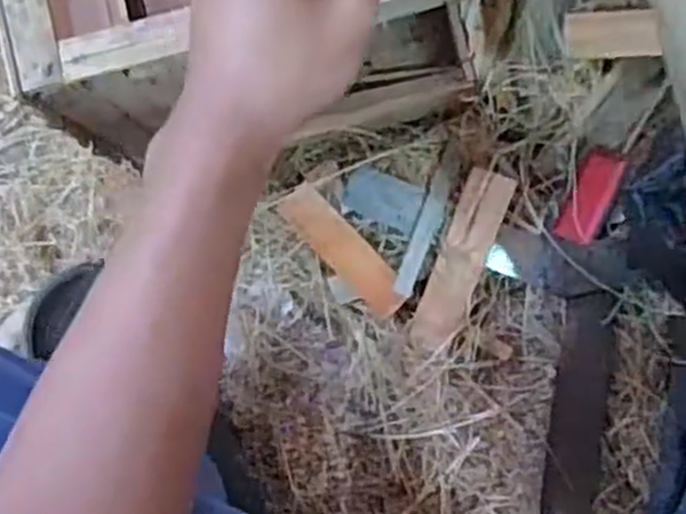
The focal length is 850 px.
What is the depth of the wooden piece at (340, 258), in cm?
68.6
